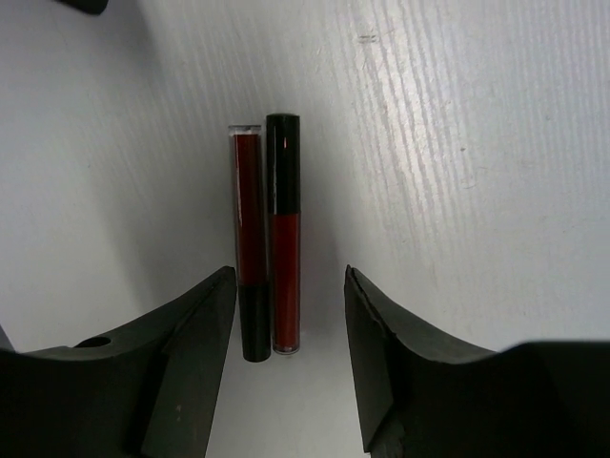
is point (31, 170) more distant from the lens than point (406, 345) Yes.
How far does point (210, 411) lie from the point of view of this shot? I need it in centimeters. 11.2
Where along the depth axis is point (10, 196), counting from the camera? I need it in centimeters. 16.2
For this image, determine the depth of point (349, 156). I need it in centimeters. 15.3
